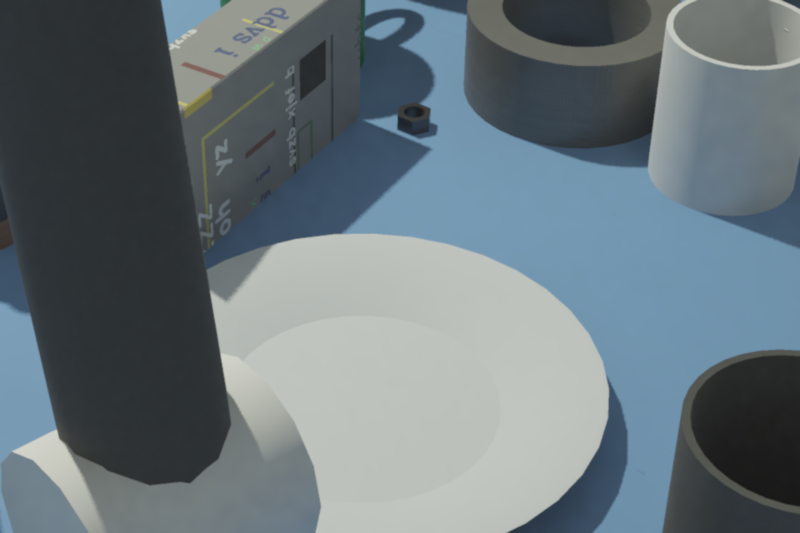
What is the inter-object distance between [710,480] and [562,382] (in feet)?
0.560

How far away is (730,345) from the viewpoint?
757 mm

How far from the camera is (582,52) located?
0.857 metres

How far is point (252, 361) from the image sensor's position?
0.736 meters

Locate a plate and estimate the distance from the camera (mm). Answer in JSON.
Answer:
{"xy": [417, 379], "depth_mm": 730}

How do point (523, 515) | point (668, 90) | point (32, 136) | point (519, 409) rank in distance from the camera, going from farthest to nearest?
point (668, 90) > point (519, 409) > point (523, 515) > point (32, 136)

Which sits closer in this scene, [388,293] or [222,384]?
[222,384]

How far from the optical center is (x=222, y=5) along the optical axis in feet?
2.986

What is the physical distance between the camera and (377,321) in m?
0.759

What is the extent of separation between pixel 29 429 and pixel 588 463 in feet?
0.738

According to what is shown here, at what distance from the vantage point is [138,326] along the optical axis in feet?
1.598

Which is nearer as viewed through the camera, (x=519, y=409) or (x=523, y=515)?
(x=523, y=515)

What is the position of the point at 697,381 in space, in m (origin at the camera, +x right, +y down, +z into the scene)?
(0.099, 0.038, 0.583)

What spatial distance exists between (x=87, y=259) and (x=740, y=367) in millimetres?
236

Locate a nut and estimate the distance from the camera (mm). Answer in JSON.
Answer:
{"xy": [413, 118], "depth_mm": 879}

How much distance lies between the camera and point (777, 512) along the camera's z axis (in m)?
0.538

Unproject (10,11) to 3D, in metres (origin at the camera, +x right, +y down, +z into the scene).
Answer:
(-0.098, -0.064, 0.439)

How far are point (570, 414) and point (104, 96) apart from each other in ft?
0.999

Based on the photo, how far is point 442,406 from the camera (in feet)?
2.351
